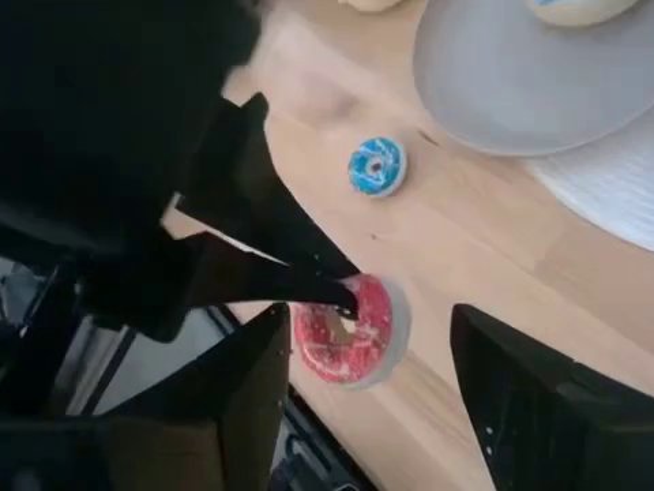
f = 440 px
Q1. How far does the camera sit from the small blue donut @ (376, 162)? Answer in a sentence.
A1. I'd say 13.9 in.

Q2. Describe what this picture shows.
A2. A dark gripper reaches over a light wooden table holding toy donuts and a grey plate.

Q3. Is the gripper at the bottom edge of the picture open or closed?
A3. Open

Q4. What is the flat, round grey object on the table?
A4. A plate

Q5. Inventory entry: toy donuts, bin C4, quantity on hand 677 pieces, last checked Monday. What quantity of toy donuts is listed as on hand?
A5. 677 pieces

